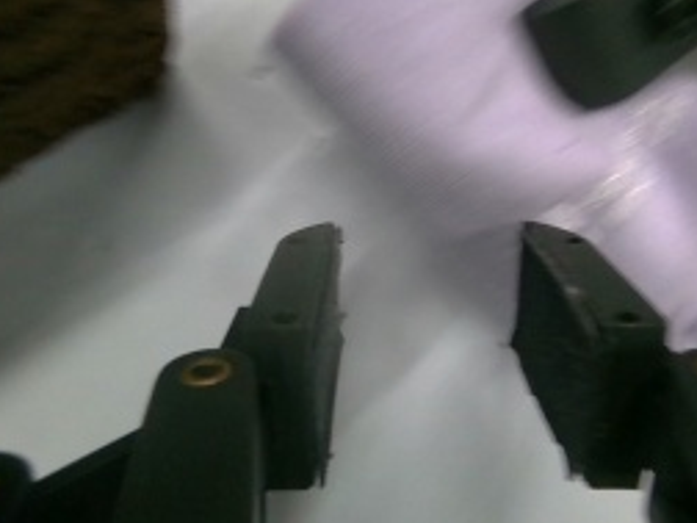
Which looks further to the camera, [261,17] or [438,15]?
[261,17]

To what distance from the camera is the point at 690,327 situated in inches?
3.57

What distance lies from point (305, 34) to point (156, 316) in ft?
0.195

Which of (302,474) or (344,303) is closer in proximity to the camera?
(302,474)

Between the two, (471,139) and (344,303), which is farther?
(344,303)

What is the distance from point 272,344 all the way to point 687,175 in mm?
80

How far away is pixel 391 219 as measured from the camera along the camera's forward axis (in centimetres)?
13.4

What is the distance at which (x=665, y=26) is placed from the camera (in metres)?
0.093

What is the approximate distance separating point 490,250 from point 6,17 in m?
0.083

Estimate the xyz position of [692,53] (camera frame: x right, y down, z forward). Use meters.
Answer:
(0.103, -0.062, 0.172)

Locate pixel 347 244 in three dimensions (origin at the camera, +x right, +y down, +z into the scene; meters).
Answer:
(0.000, -0.004, 0.129)

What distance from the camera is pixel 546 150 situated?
10.2 cm

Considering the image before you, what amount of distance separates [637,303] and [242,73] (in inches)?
4.04

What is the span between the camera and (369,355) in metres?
0.122

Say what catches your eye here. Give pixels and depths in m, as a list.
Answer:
- cloth [477, 112]: 0.102 m

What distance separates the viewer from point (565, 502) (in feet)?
0.393

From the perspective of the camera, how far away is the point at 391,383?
0.121 metres

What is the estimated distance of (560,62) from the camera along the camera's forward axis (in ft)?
0.322
